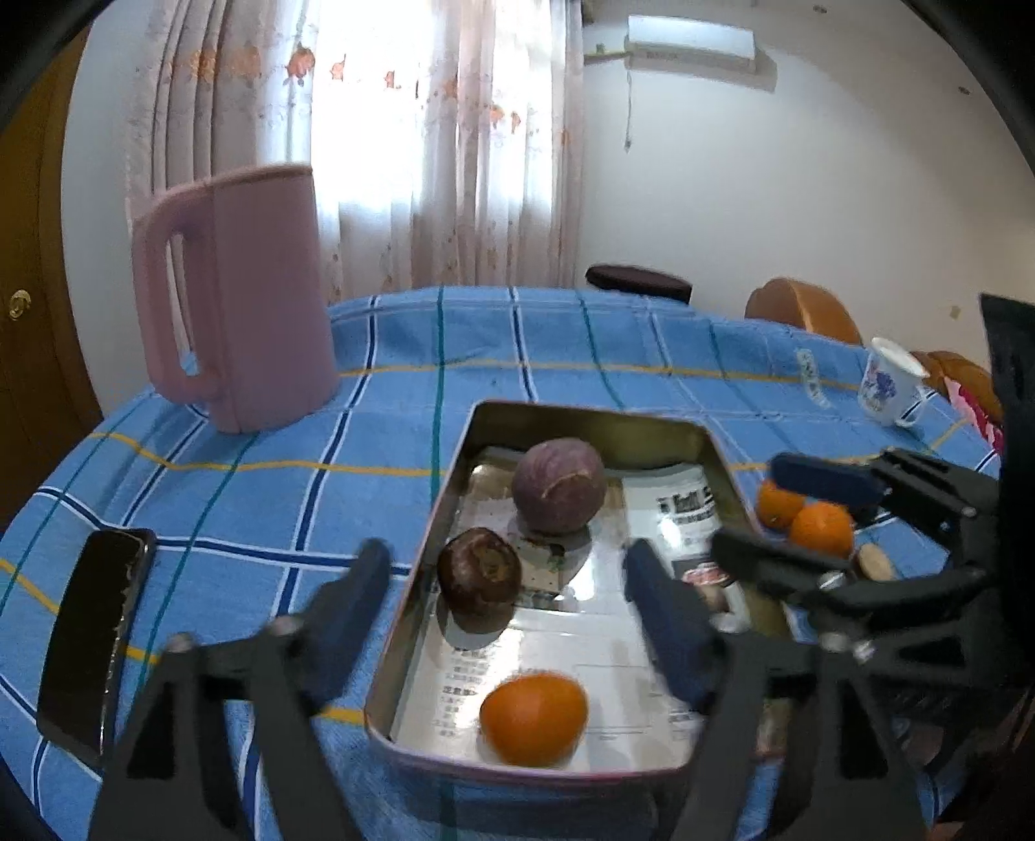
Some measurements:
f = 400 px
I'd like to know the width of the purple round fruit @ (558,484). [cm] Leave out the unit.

4.8

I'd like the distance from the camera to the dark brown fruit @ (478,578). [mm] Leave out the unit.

154

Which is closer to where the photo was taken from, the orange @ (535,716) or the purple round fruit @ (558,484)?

orange

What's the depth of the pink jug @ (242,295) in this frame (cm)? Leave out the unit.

23.3

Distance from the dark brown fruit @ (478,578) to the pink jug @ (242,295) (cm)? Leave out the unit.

26.2

